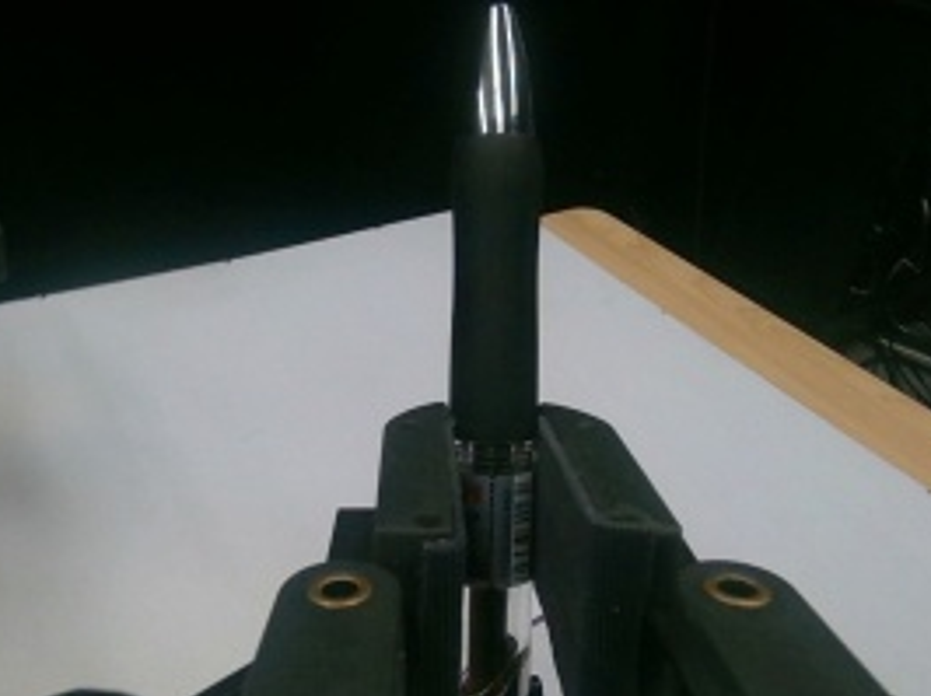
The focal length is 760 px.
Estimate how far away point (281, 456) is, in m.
0.40
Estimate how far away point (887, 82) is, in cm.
130.6
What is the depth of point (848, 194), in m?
1.42
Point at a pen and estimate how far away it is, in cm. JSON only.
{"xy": [498, 159], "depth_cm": 9.9}
